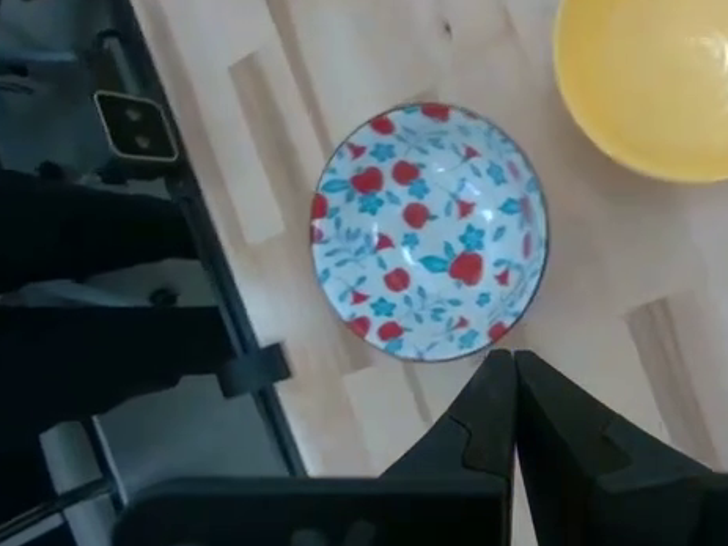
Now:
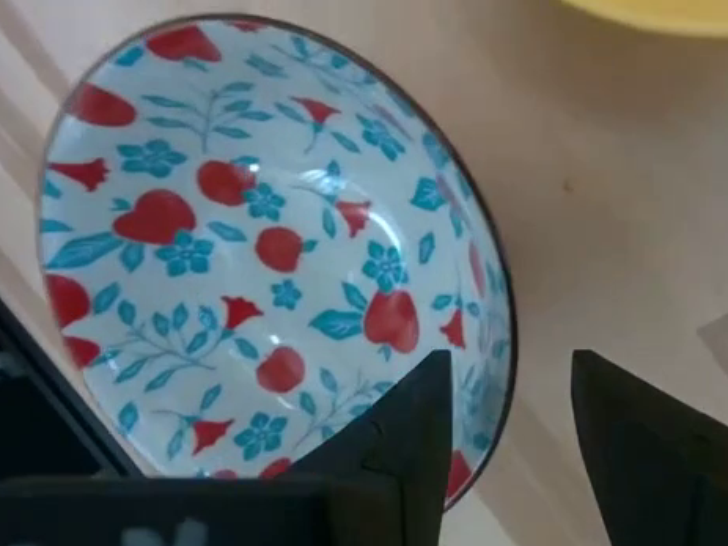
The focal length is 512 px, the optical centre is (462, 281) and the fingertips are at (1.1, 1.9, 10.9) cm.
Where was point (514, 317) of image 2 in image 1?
[541, 276]
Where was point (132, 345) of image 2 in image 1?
[334, 240]
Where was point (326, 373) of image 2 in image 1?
[420, 288]
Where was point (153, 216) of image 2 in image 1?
[366, 179]
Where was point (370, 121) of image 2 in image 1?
[495, 165]
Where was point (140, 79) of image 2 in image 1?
[407, 119]
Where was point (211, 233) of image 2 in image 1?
[385, 196]
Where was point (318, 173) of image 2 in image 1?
[453, 181]
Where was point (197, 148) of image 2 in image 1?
[402, 153]
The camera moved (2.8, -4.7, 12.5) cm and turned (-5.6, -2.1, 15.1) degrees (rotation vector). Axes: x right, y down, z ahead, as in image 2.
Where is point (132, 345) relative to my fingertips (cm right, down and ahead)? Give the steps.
Match in image 1: (334, 240)
Lens distortion: small
With the camera's turn undone = (334, 240) rotated by (5.6, 2.1, -15.1) degrees = (340, 223)
Disparity in x = 340 - 132 = 208 px
Pixels from centre = 340 - 462 = -122 px
Depth = (focal length · move right - pixels from centre · move ahead) / disparity = (512 · 2.8 - (-122) · 12.5) / 208 = (1433.6 - (-1525)) / 208 = 2958.6 / 208 = 14.2 cm
Right of the camera = (x - centre x) · depth / focal length = (132 - 462) · 14.2 / 512 = -9.2 cm
Down from the camera = (y - centre y) · depth / focal length = (345 - 281) · 14.2 / 512 = 1.8 cm
Offset = (right, down, depth) - fingertips = (-9.2, 1.8, 14.2) - (1.1, 1.9, 10.9) = (-10.3, -0.1, 3.3) cm
Would the fingertips close on that exact spot? no
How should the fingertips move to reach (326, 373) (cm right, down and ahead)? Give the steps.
Match in image 1: (420, 288)
Lens distortion: small
With the camera's turn undone = (420, 288) rotated by (5.6, 2.1, -15.1) degrees = (435, 247)
Disparity in y = 247 - 373 = -126 px
Pixels from centre = 247 - 281 = -34 px
Depth = (focal length · move down - pixels from centre · move ahead) / disparity = (512 · (-4.7) - (-34) · 12.5) / (-126) = (-2406.4 - (-425)) / (-126) = -1981.4 / (-126) = 15.7 cm
Right of the camera = (x - centre x) · depth / focal length = (326 - 462) · 15.7 / 512 = -4.2 cm
Down from the camera = (y - centre y) · depth / focal length = (373 - 281) · 15.7 / 512 = 2.8 cm
Offset = (right, down, depth) - fingertips = (-4.2, 2.8, 15.7) - (1.1, 1.9, 10.9) = (-5.3, 0.9, 4.8) cm
Would the fingertips close on that exact spot? no
